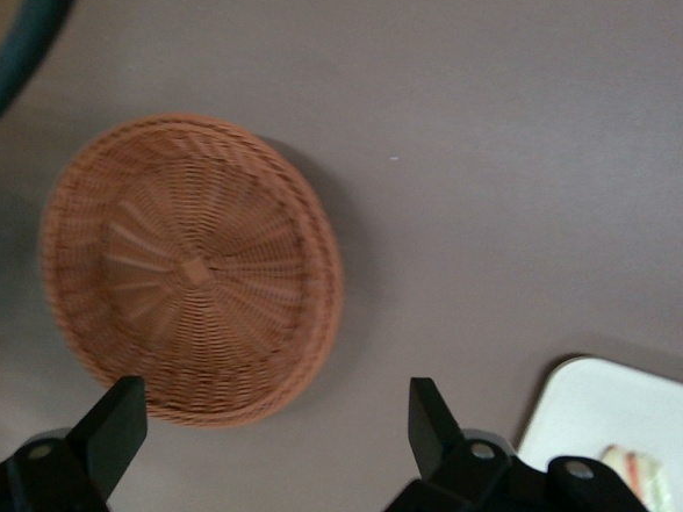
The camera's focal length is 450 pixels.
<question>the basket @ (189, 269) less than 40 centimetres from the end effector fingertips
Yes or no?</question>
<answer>yes</answer>
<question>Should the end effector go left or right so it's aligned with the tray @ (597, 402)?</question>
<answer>right</answer>
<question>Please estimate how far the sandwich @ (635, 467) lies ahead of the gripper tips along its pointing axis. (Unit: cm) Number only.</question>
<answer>21.0</answer>
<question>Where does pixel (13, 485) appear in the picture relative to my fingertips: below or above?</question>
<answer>below</answer>
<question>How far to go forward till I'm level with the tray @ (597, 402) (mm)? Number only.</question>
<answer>218</answer>
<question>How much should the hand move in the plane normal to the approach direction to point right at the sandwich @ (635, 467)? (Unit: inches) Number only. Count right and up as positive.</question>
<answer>[11.9, -7.5]</answer>
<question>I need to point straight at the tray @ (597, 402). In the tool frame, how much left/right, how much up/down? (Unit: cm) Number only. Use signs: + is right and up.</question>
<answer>[26.8, -13.2]</answer>
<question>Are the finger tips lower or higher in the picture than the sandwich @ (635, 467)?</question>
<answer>higher</answer>
